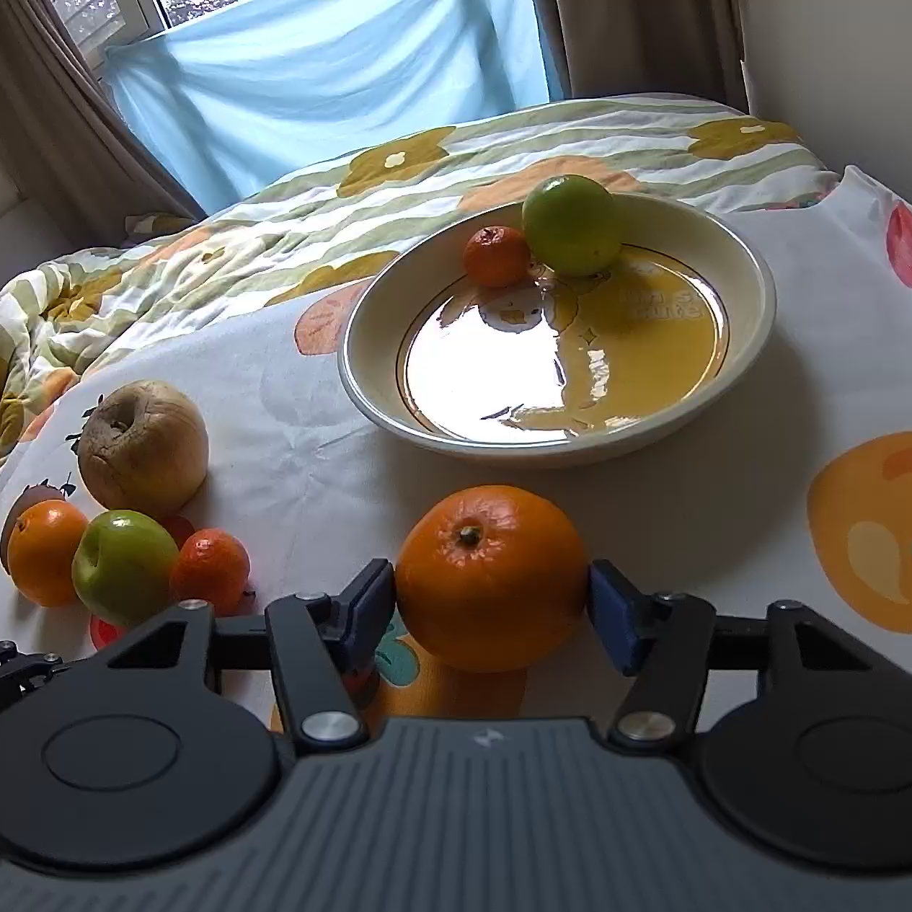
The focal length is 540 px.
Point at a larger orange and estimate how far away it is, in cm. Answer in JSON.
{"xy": [493, 567], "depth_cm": 12.2}
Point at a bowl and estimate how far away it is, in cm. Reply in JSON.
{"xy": [685, 281], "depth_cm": 25.3}
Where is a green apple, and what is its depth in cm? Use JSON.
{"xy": [125, 558], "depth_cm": 18.0}
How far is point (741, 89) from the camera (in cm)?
106.1
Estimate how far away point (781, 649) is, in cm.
7.2
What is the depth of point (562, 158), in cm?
86.1
